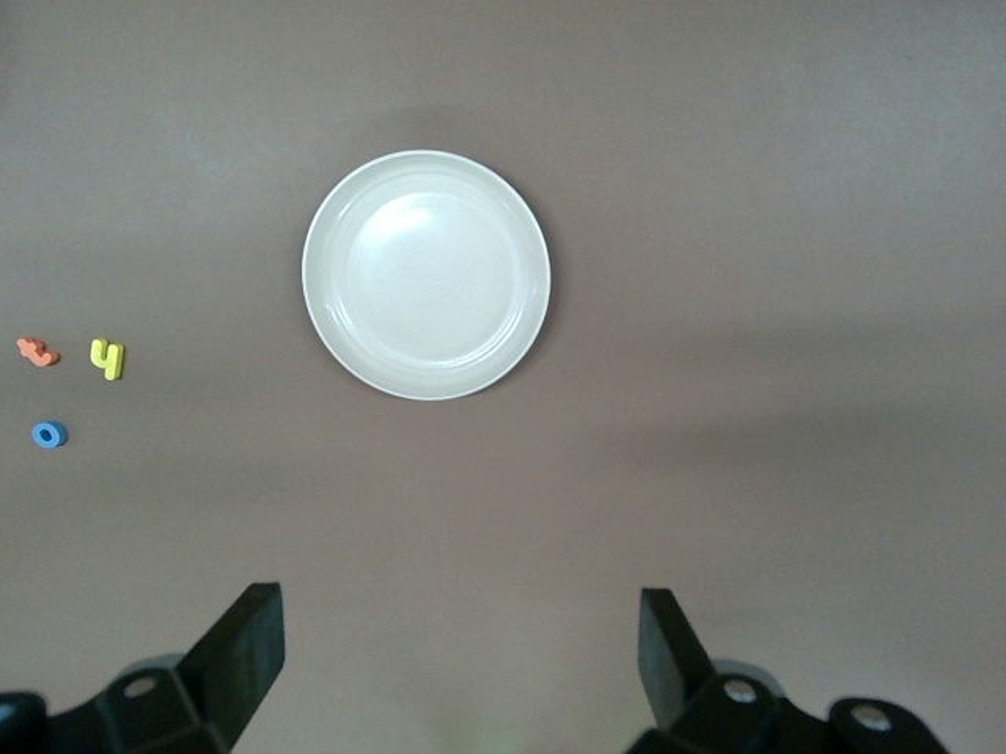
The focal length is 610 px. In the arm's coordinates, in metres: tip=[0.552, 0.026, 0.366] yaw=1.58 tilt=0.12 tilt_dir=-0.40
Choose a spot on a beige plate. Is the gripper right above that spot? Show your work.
Beige plate: pixel (327, 324)
Where the gripper would land: (510, 356)
Offset right in the picture ~ -0.151 m
Offset up in the picture ~ 0.027 m
Picture right, in the arm's axes = (cos(yaw), sin(yaw)) = (cos(1.58), sin(1.58)) = (-0.009, 1.000)
Picture up, in the arm's axes = (-sin(yaw), cos(yaw)) = (-1.000, -0.009)
Move = offset right * picture right + offset up * picture up = -0.151 * (-0.009, 1.000) + 0.027 * (-1.000, -0.009) = (-0.026, -0.151) m
Target = tip + move = (0.552, 0.026) + (-0.026, -0.151) = (0.526, -0.125) m
Length of the move = sqrt((-0.026)**2 + (-0.151)**2) = 0.153 m
Lined up (within 0.02 m)? 0.153 >= 0.02, so no
